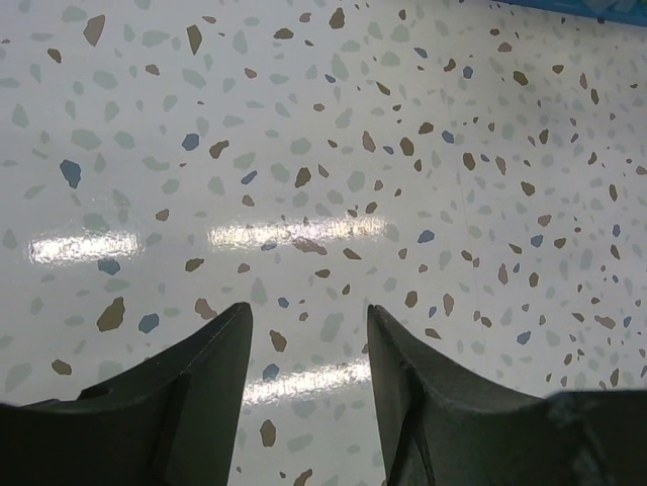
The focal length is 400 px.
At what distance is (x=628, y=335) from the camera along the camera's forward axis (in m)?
0.437

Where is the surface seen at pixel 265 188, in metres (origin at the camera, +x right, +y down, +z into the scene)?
(-0.054, -0.048, 0.330)

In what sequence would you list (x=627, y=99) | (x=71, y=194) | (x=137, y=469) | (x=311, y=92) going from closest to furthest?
(x=137, y=469), (x=71, y=194), (x=311, y=92), (x=627, y=99)

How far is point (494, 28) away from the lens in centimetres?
43.4

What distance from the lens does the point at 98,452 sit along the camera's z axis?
50 mm

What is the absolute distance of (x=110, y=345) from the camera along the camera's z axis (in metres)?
0.280

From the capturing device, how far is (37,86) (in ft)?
0.939

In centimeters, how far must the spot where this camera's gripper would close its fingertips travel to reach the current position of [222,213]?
19.2

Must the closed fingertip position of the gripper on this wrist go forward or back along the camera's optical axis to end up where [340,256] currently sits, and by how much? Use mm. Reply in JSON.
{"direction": "forward", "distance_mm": 194}

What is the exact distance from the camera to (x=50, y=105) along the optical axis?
0.287m

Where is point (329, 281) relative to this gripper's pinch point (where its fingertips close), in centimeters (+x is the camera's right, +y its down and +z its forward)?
(0.7, 0.6, 18.8)

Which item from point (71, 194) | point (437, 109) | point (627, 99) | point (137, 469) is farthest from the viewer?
point (627, 99)

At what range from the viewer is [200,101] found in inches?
12.68

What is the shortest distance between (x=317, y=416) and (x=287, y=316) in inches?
3.34

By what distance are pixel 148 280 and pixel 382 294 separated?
0.192 m

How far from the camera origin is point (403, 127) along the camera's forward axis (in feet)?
1.248

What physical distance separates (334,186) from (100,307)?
0.206 m

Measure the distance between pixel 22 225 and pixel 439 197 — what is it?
1.117 feet

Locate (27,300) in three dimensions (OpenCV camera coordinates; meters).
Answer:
(-0.208, 0.037, 0.268)

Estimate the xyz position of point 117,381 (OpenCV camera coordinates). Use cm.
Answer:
(-4.2, 2.7, 7.8)

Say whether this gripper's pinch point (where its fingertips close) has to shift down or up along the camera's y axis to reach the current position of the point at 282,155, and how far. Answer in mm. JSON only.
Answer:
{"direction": "up", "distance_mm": 102}

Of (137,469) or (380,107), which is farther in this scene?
(380,107)

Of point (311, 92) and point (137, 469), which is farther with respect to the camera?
point (311, 92)

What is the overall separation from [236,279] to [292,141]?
0.422ft

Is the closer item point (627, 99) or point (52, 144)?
point (52, 144)

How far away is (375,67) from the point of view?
379 mm

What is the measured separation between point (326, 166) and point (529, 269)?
23.7cm
